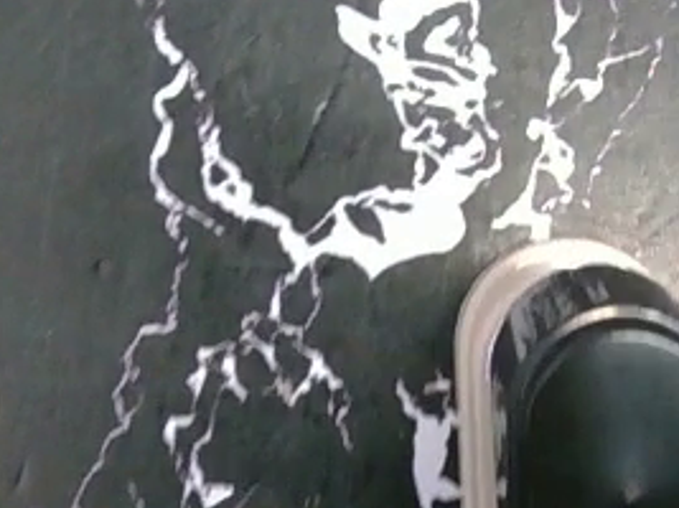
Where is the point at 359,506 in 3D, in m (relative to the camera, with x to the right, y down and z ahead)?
(0.004, 0.043, 0.185)

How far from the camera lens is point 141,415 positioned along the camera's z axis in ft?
0.61

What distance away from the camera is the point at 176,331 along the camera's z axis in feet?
0.61

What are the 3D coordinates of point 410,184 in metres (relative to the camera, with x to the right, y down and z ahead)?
(0.012, -0.011, 0.185)

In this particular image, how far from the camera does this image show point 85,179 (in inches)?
7.42

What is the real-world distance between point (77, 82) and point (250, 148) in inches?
1.12

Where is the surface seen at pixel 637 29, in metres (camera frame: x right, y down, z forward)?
(0.050, -0.037, 0.183)

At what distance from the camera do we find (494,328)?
174 millimetres

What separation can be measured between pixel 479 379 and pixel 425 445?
0.02 meters

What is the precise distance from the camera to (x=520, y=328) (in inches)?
5.34

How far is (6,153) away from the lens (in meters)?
0.19

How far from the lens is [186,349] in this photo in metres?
0.19

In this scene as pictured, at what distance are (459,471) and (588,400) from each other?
0.06m

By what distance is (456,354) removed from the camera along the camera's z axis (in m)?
0.18

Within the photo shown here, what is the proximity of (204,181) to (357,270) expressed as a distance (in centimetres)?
2.8

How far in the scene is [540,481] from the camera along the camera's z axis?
125mm

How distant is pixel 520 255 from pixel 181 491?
68 mm

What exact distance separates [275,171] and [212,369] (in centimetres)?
3.4
